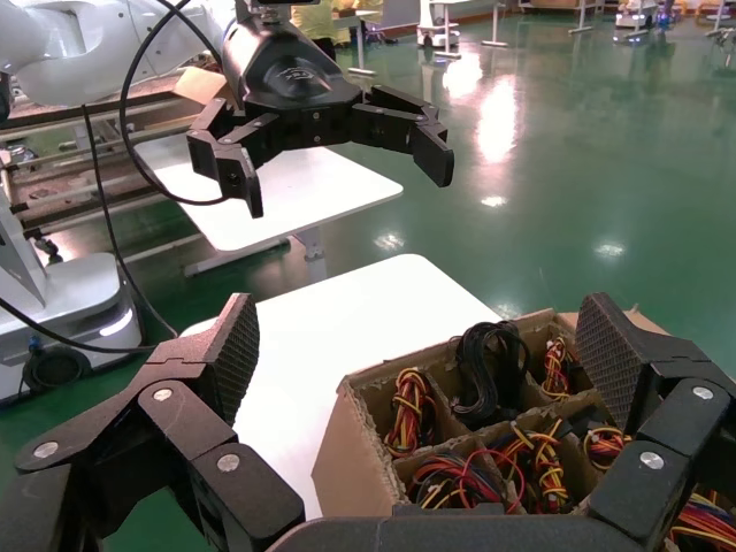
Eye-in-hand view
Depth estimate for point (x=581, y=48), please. 6.55 m
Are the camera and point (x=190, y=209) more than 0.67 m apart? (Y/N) Y
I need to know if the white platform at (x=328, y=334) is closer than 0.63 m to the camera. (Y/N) N
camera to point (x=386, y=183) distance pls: 1.56 m
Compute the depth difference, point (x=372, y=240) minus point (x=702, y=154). -0.67 m
